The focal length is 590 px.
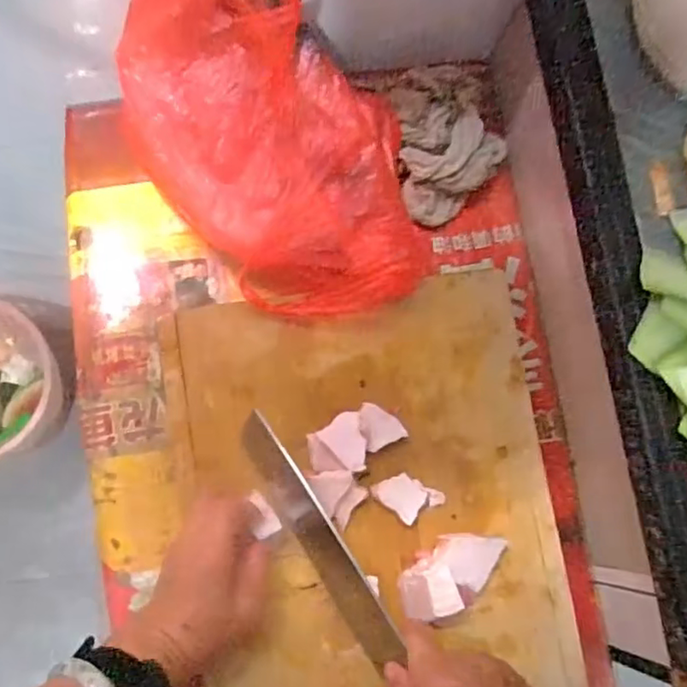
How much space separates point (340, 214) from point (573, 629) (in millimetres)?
374

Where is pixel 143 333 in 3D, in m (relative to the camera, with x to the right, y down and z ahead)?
(-0.177, -0.009, 0.509)

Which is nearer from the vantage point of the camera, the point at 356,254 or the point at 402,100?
the point at 356,254

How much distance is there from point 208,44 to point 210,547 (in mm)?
343

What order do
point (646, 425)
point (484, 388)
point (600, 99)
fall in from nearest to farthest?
1. point (646, 425)
2. point (600, 99)
3. point (484, 388)

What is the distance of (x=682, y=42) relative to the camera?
17.16 inches

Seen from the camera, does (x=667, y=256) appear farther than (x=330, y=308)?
No

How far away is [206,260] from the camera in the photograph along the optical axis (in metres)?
0.534

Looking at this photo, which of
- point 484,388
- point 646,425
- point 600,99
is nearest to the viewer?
point 646,425

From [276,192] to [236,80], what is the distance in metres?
0.080

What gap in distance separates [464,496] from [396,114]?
0.330 meters

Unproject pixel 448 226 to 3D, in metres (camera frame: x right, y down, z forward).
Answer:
(0.092, -0.104, 0.575)

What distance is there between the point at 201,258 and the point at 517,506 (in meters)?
0.343

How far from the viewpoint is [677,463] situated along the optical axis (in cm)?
40.1

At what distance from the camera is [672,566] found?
0.388 metres

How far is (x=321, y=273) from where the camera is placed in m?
0.491

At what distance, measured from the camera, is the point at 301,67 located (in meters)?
0.462

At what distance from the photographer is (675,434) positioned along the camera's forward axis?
0.405 meters

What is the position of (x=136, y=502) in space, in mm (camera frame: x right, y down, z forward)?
(-173, 133, 466)

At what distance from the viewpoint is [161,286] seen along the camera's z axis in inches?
20.61

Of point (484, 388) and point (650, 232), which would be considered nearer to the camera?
point (650, 232)

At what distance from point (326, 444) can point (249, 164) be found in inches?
8.73

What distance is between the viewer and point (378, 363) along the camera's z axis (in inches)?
19.85
